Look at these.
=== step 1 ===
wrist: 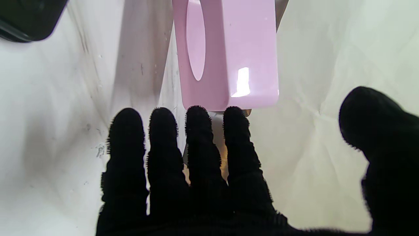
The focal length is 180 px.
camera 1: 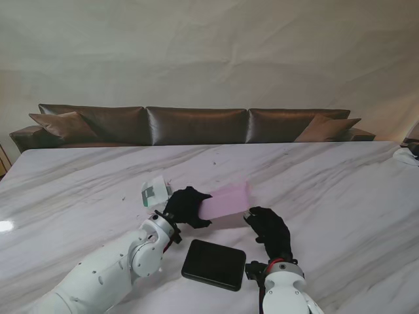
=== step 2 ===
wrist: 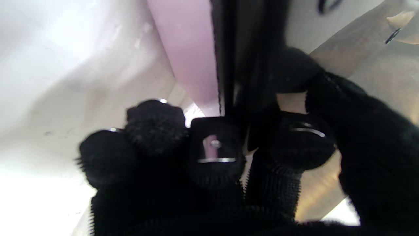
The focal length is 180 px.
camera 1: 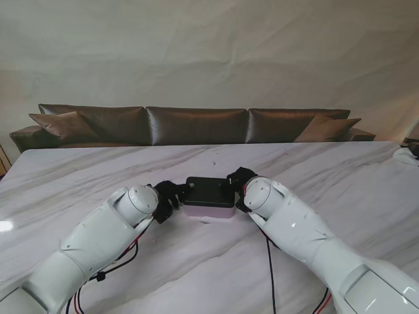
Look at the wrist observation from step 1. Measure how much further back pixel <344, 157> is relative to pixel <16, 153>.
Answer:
Roughly 15 inches
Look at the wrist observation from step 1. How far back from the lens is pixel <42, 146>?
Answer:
Roughly 6 inches
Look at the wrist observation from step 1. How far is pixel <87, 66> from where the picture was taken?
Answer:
Roughly 6 inches
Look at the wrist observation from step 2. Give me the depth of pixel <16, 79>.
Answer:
Roughly 3 inches
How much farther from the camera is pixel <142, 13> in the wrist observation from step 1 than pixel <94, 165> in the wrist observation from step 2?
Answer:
6 inches
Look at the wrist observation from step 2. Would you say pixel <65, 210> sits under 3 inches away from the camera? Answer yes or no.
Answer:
No
